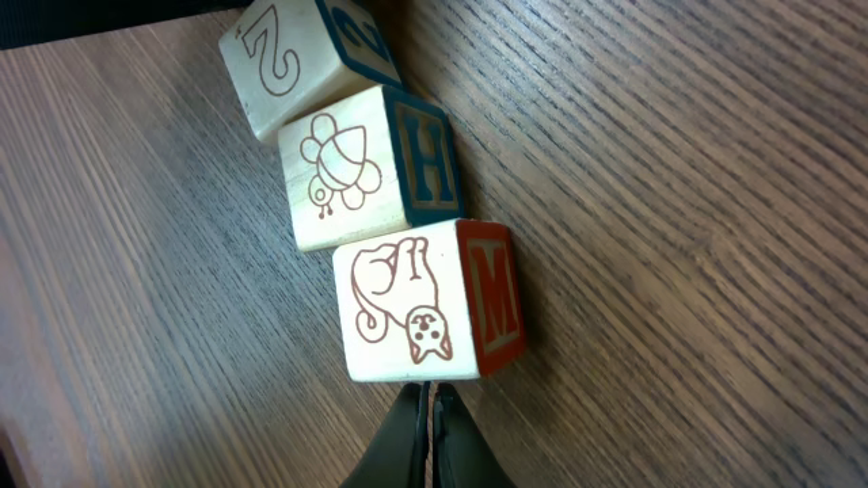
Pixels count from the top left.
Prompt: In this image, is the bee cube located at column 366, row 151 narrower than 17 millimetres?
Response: no

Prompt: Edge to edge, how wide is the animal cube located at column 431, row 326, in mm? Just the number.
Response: 39

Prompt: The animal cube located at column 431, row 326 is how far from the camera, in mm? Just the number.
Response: 82

